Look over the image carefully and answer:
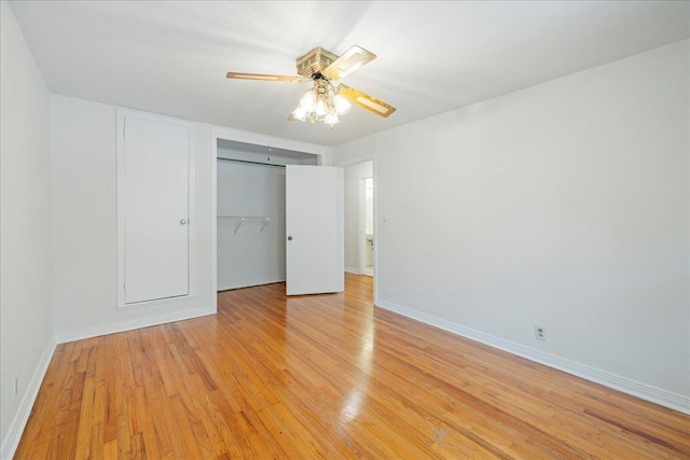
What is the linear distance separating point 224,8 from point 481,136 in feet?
8.10

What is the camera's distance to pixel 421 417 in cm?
180

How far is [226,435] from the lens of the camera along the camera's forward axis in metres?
1.64

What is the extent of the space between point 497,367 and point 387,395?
1.07m

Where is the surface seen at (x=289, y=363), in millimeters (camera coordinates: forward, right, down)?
(2441, -474, 1142)

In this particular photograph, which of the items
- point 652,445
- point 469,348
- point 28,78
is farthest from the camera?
point 469,348

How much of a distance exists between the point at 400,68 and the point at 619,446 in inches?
110

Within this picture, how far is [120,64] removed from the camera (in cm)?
222

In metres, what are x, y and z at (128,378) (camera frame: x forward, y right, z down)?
(2.21, -1.67, 1.15)

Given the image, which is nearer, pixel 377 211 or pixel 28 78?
pixel 28 78

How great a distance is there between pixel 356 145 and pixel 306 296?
2.49 meters

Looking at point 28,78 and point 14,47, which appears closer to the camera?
point 14,47

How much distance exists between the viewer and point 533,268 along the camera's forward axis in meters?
2.57

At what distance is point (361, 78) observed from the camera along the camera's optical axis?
2412mm

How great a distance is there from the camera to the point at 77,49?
2.02 m

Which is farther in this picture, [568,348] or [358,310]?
[358,310]

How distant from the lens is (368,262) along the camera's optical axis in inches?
266

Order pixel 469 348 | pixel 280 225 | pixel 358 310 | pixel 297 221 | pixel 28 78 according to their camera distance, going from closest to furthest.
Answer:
pixel 28 78
pixel 469 348
pixel 358 310
pixel 297 221
pixel 280 225

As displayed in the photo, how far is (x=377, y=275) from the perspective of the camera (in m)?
4.07

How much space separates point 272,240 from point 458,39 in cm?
448

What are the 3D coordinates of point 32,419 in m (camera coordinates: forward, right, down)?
(1.77, -1.93, 1.17)

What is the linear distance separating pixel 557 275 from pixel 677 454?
1.21 m

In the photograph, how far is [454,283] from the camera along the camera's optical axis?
10.4ft
